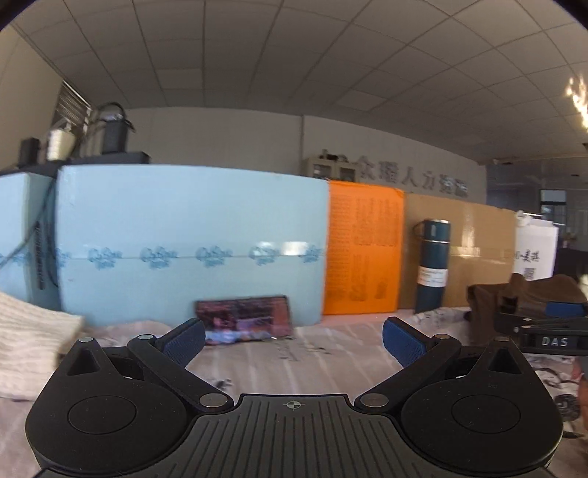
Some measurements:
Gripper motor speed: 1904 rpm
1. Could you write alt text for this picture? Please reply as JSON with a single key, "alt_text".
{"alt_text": "Wrist-level view past a black gripper toward a patterned surface, with pale blue, orange and brown panels behind it under a tiled ceiling."}
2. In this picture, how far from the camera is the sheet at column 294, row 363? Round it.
34 cm
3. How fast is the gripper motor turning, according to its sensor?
1904 rpm
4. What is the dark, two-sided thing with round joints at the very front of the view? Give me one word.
Gripper
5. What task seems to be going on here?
It isn't clear, but the open gripper is facing a patterned surface with a few items on it, perhaps about to pick something up.
